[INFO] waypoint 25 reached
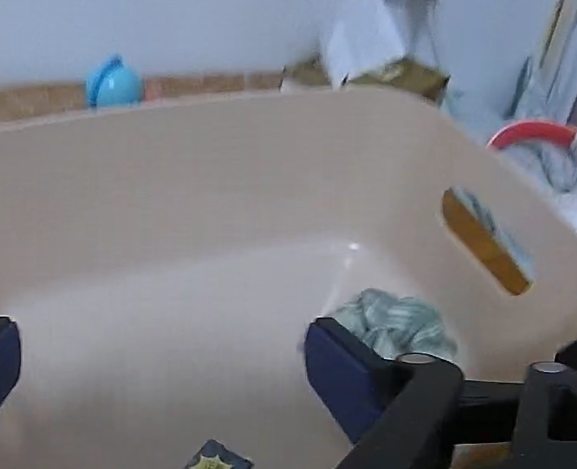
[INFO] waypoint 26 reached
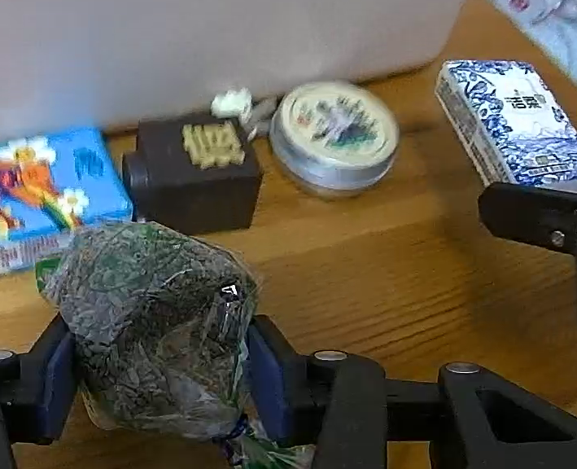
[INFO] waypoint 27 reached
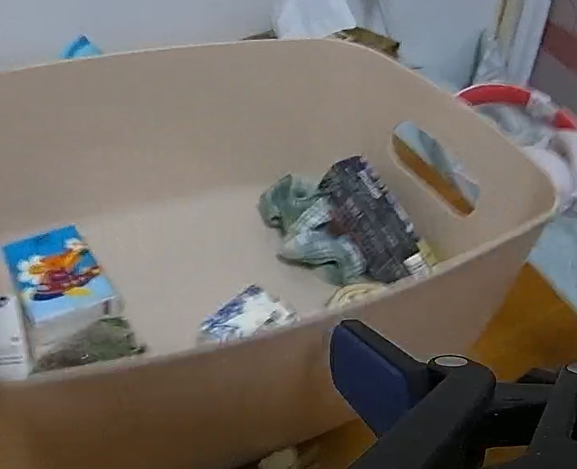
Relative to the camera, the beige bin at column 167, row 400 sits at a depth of 17.8 cm.
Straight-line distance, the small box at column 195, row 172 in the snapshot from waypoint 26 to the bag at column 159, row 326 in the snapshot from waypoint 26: 8.2 cm.
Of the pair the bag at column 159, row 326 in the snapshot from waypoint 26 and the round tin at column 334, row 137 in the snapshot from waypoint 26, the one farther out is the round tin.
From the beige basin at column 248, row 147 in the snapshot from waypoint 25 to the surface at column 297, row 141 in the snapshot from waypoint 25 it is 3.1 cm.
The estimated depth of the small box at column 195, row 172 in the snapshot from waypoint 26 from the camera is 20.3 cm.
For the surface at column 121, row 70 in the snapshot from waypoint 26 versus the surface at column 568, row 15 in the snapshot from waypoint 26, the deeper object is the surface at column 568, row 15 in the snapshot from waypoint 26.
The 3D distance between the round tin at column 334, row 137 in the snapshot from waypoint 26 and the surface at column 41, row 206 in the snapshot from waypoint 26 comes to 11.9 cm.
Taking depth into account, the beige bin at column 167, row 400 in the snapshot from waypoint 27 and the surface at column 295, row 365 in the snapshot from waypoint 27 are 4.5 cm apart.
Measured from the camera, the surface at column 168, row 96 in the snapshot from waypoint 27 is 34.4 cm away.
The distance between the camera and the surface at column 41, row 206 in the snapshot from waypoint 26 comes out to 18.8 cm.
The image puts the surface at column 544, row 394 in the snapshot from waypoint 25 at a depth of 9.2 cm.
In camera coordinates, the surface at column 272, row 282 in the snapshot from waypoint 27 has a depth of 36.3 cm.
